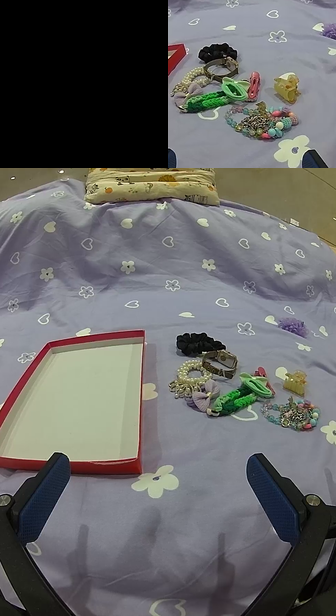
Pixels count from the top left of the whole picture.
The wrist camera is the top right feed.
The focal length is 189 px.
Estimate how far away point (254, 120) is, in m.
0.245
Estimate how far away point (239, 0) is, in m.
0.567
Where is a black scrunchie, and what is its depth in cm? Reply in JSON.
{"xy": [216, 52], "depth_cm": 38.2}
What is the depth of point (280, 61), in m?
0.353
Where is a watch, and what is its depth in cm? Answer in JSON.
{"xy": [224, 67], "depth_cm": 37.3}
